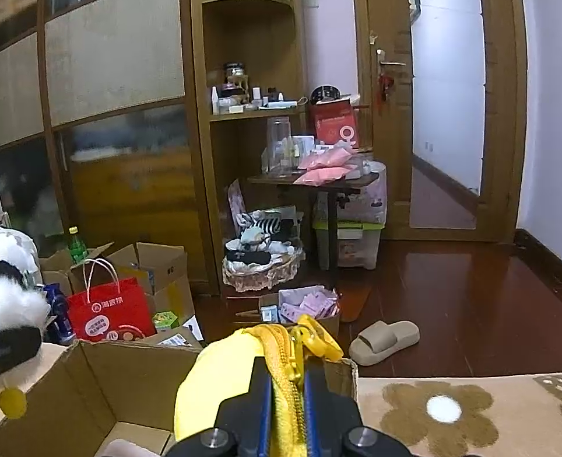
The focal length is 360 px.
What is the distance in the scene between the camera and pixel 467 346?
3.452 feet

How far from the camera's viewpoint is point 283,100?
1378 millimetres

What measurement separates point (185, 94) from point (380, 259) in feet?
3.779

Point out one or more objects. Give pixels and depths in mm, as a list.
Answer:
- small table [315,183]: 1037 mm

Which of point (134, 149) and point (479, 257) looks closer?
point (134, 149)

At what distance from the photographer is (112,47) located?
3.704ft

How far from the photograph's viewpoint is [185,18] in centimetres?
107.0

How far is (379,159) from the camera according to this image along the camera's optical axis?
1.738m

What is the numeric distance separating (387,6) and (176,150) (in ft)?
4.051

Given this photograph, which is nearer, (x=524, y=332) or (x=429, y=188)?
(x=524, y=332)

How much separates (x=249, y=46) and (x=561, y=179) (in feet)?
5.042

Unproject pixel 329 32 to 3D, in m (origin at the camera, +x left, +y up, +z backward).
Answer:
(-0.229, 0.960, -1.563)

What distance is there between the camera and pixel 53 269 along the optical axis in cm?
106.6

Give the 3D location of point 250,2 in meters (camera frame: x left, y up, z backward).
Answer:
(0.110, 0.815, -1.105)

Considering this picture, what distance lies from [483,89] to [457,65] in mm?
182

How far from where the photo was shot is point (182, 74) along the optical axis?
1147 millimetres

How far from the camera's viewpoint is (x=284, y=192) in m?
1.513
